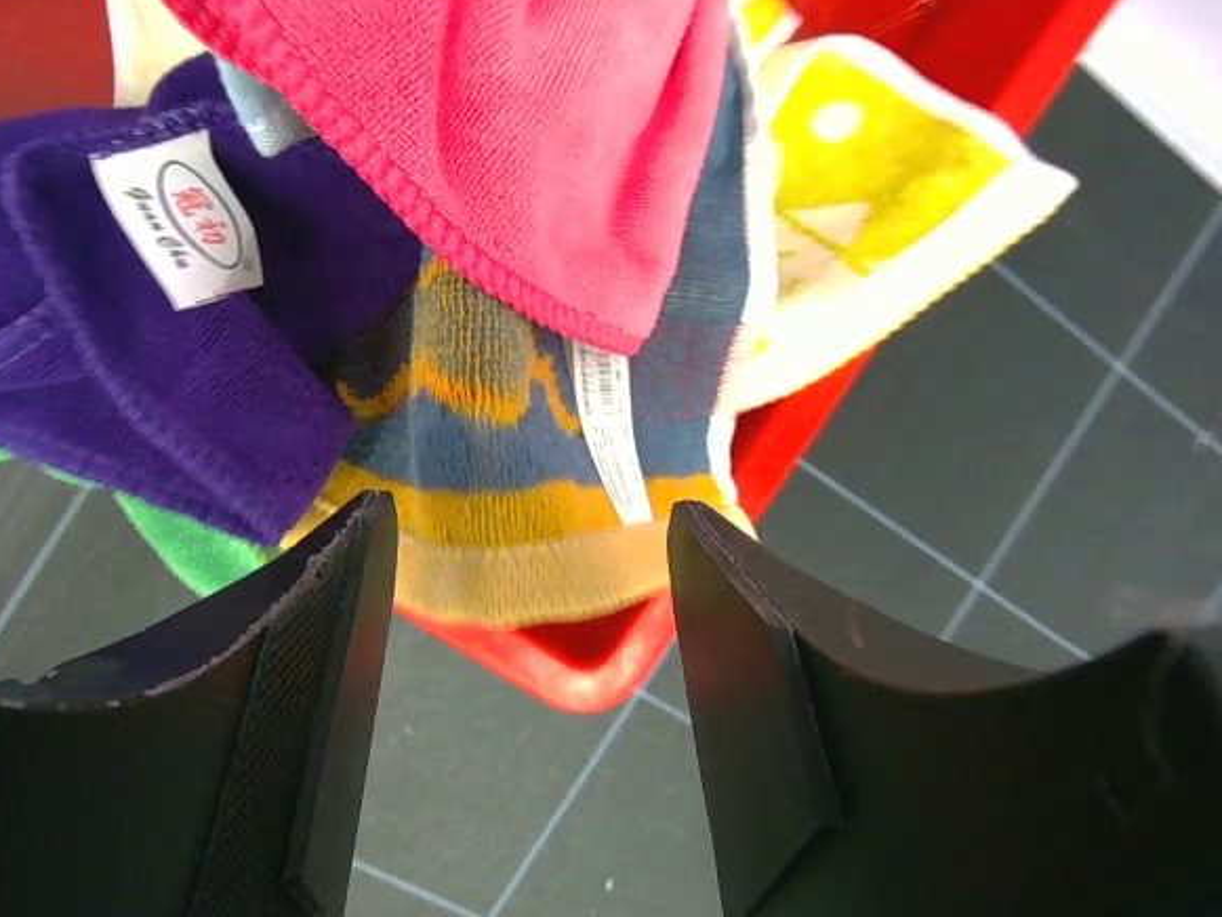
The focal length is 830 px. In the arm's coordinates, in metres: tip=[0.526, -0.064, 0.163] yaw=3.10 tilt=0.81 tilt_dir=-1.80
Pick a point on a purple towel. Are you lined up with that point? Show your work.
Purple towel: at (32, 337)
Where the gripper would land if lowered vertically: (517, 501)
Offset right in the image ~ -0.093 m
Offset up in the image ~ 0.033 m
Image right, in the arm's axes = (cos(yaw), sin(yaw)) = (cos(3.10), sin(3.10)) = (-0.999, 0.042)
Image up, in the arm's axes = (-sin(yaw), cos(yaw)) = (-0.042, -0.999)
Move = offset right * image right + offset up * image up = -0.093 * (-0.999, 0.042) + 0.033 * (-0.042, -0.999) = (0.092, -0.037) m
New position = tip + move = (0.526, -0.064) + (0.092, -0.037) = (0.618, -0.101) m
Distance to move = sqrt(0.092**2 + (-0.037)**2) = 0.099 m
Lined up (within 0.02 m)? 0.099 >= 0.02, so no
